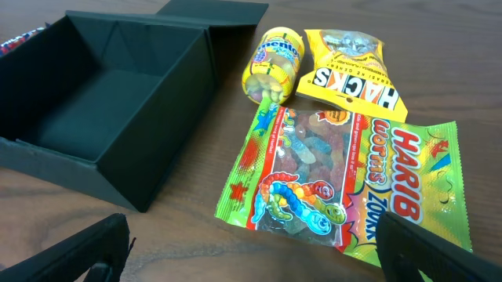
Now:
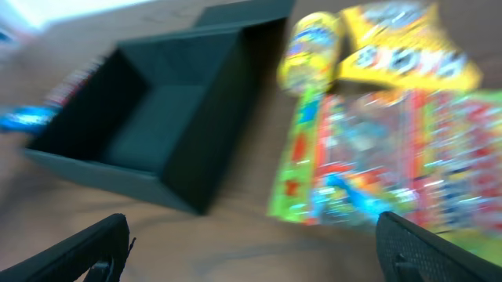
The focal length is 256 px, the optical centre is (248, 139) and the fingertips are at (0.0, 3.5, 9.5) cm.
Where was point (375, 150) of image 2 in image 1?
[318, 164]
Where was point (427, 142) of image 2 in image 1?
[361, 162]
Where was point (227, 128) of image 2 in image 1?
[181, 125]
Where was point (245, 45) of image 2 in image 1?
[211, 44]
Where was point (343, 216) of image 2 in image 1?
[281, 224]
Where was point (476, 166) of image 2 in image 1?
[396, 188]
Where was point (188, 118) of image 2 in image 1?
[141, 109]
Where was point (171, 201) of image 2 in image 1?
[108, 194]
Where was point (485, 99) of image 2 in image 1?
[410, 131]
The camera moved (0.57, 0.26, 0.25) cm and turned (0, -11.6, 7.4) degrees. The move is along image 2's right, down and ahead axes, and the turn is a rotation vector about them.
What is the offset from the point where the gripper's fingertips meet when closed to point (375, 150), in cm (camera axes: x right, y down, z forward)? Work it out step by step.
In image 1: (318, 164)
Lens distortion: small
With the camera's turn undone = (318, 164) rotated by (0, 11.6, -7.4) degrees = (381, 153)
Disparity in x = 381 - 375 = 6 px, too small to triangulate
Depth ≈ 20.4 cm
Right of the camera = (x - centre x) · depth / focal length = (375 - 248) · 20.4 / 256 = 10.1 cm
Down from the camera = (y - centre y) · depth / focal length = (150 - 139) · 20.4 / 256 = 0.9 cm
From the fingertips = (right, down, depth) - fingertips = (10.1, 0.9, 20.4) - (0.0, 3.5, 9.5) = (10.1, -2.6, 10.9) cm
Between the fingers? no
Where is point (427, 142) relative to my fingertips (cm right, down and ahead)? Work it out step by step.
In image 1: (361, 162)
Lens distortion: small
With the camera's turn undone = (361, 162) rotated by (0, 11.6, -7.4) degrees = (432, 145)
Disparity in x = 432 - 427 = 5 px, too small to triangulate
Depth ≈ 19.6 cm
Right of the camera ≈ 13.9 cm
Down from the camera ≈ 0.2 cm
From the fingertips = (right, down, depth) - fingertips = (13.9, 0.2, 19.6) - (0.0, 3.5, 9.5) = (13.9, -3.3, 10.1) cm
Between the fingers? no
